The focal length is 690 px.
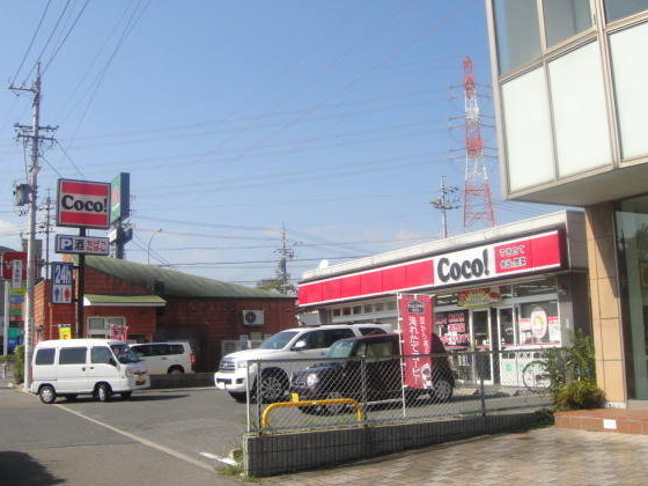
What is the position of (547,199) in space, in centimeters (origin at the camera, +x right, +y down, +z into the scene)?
(376, -73, 1169)

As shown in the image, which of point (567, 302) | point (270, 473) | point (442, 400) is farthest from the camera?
point (567, 302)

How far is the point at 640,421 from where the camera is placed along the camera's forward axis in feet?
32.9

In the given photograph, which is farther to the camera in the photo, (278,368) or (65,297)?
(65,297)

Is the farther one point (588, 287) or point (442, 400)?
point (588, 287)

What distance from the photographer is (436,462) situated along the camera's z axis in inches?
364

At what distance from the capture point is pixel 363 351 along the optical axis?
49.6 feet

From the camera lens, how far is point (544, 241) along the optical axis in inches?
661

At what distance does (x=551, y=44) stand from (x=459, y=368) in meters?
5.38

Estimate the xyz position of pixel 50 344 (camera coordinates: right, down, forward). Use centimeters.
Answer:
(-872, 323, 2179)

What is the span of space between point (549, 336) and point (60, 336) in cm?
2109

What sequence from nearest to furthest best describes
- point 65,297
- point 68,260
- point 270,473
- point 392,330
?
point 270,473 < point 392,330 < point 65,297 < point 68,260

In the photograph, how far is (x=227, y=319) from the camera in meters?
38.0

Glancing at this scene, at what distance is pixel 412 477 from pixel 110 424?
9.18 meters

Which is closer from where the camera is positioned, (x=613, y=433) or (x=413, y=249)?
(x=613, y=433)

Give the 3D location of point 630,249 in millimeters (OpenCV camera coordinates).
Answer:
(5161, 108, 11759)

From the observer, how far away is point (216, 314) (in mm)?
37829

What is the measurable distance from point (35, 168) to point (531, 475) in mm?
27076

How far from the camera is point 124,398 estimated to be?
869 inches

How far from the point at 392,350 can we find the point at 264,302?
81.1 ft

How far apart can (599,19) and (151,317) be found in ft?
92.3

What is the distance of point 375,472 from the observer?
8892 mm

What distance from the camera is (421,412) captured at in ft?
34.6
